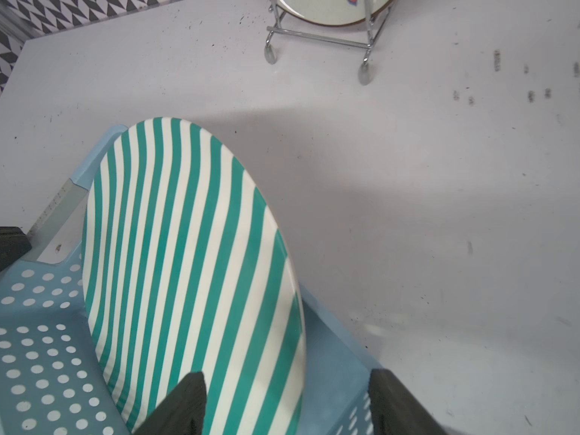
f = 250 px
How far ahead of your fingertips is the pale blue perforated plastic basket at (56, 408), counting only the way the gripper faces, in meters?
About 0.059 m
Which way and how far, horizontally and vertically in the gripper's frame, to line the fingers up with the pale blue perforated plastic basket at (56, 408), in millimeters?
Left: 170 mm, down: 122 mm
